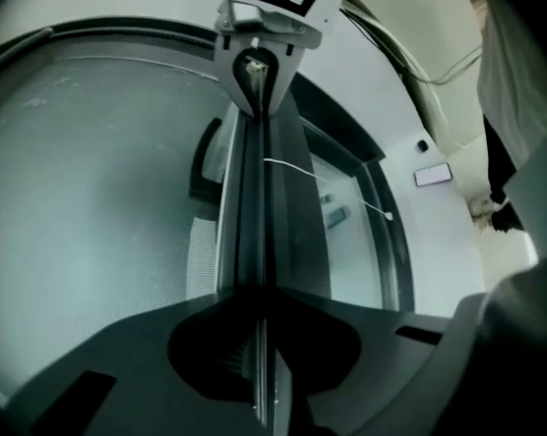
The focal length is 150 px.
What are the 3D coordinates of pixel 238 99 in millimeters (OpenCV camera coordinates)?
(-38, -140, 145)

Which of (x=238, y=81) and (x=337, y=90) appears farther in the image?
(x=337, y=90)

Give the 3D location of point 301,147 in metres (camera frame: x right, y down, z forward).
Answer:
(0.048, -0.116, 0.233)

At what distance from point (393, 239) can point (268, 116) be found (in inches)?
27.76

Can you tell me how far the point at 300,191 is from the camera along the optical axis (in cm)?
18.8

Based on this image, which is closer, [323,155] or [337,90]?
[337,90]

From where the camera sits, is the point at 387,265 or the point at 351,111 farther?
the point at 387,265

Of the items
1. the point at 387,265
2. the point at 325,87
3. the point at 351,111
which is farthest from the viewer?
the point at 387,265

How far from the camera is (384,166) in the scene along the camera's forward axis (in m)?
0.690

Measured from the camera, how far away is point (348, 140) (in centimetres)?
60.0

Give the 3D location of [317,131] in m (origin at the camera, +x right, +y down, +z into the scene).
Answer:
(0.180, -0.346, 0.542)

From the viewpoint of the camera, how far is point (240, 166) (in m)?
0.143

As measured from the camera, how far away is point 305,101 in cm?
43.5

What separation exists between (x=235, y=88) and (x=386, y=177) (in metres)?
0.825

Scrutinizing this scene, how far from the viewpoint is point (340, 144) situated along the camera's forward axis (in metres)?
0.615

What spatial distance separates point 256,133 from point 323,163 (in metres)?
0.620

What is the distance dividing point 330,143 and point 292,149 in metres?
0.501

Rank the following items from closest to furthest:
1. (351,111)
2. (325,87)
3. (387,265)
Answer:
1. (325,87)
2. (351,111)
3. (387,265)

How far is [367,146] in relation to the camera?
63.4 centimetres

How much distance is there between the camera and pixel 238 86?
0.131 metres

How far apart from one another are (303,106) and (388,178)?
561mm

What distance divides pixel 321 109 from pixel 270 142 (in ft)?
1.550

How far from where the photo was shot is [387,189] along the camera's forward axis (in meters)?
0.641
